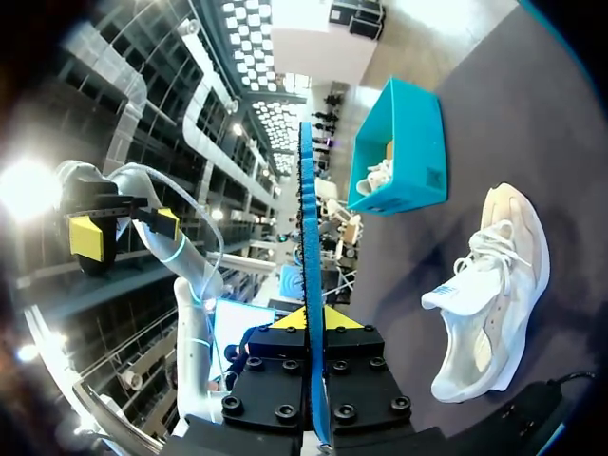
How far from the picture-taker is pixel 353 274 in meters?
3.14

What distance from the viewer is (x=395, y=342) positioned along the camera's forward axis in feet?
1.50

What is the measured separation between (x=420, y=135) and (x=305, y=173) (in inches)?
15.87

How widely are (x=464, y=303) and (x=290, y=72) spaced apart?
6589 millimetres

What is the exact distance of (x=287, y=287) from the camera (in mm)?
3242

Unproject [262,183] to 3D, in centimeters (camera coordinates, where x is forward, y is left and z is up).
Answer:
(739.9, 211.9, 192.8)

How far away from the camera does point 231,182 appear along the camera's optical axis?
6820 mm

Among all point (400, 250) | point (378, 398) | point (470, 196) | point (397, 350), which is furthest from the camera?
point (400, 250)

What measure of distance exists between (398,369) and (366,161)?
697 millimetres

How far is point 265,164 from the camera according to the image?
7.30 metres

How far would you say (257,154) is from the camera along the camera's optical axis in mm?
7199

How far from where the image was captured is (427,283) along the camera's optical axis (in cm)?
38.9

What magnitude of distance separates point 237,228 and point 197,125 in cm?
406.6

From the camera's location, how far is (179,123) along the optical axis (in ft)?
11.72

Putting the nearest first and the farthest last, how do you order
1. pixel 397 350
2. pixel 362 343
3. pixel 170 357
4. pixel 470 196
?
pixel 362 343
pixel 470 196
pixel 397 350
pixel 170 357

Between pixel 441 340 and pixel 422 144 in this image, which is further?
pixel 422 144

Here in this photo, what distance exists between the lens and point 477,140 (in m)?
0.26

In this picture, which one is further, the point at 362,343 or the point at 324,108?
the point at 324,108

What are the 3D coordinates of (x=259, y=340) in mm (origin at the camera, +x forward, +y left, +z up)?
(66, 22, -40)

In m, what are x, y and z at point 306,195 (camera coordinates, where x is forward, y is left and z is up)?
(0.075, 0.004, 0.015)

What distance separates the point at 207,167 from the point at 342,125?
174.42 inches

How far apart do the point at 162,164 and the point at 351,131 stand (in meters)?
4.90

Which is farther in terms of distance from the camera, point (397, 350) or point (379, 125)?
point (379, 125)
